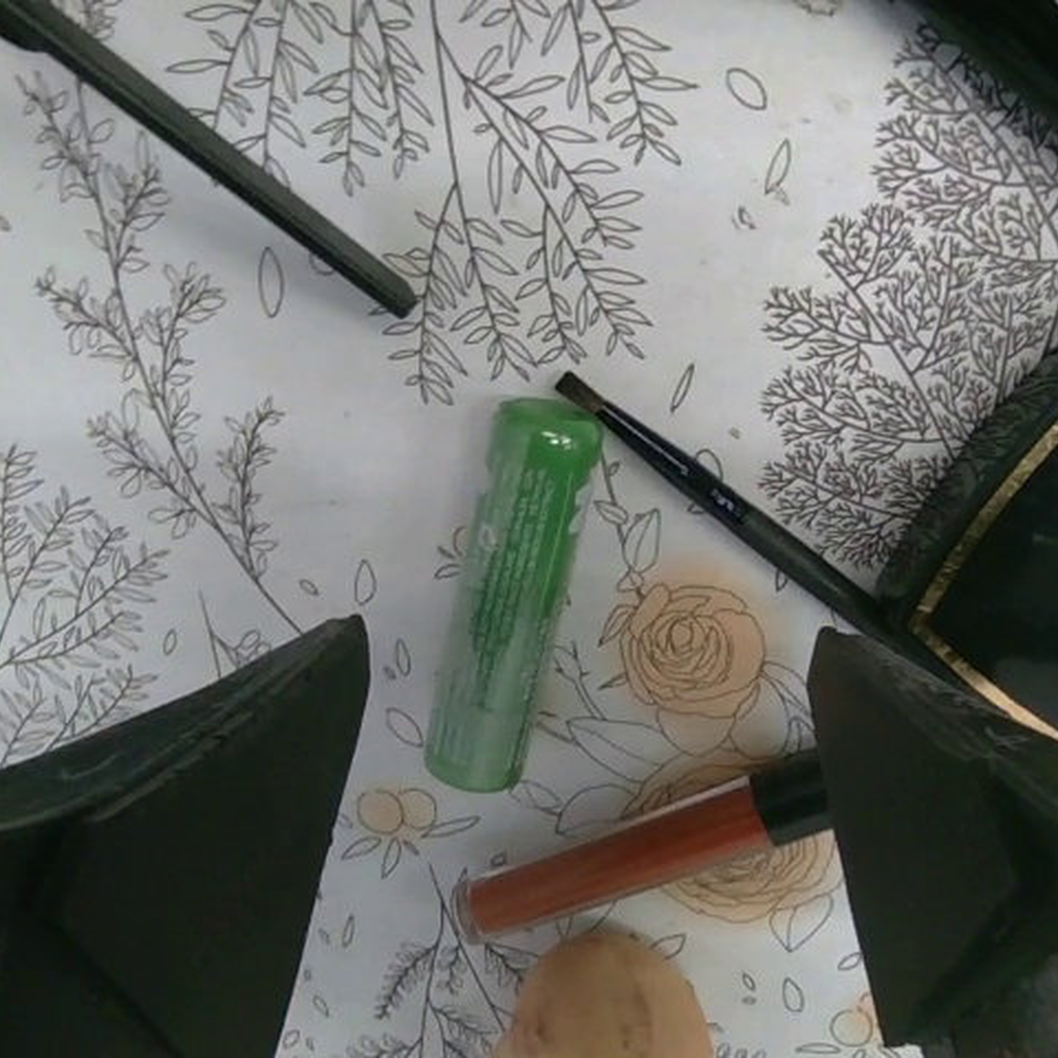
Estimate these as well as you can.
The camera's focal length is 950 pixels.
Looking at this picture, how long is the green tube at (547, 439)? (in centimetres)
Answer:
6.9 centimetres
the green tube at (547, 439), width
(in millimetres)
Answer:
17 millimetres
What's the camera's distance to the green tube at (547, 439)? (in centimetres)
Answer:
14.6 centimetres
